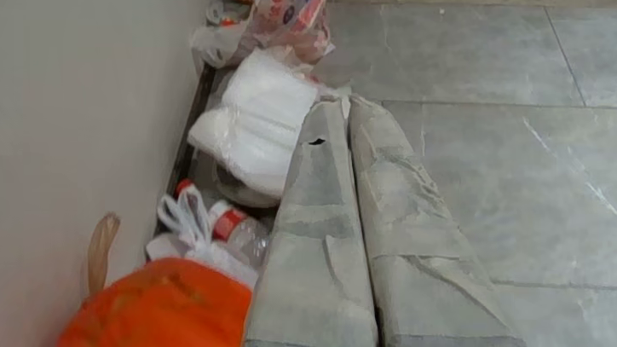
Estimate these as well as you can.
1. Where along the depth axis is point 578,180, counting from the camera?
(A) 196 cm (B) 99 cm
B
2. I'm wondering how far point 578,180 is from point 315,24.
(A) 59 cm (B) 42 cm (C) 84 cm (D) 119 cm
A
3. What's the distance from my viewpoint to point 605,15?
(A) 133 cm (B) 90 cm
A
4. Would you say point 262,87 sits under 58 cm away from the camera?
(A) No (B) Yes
A
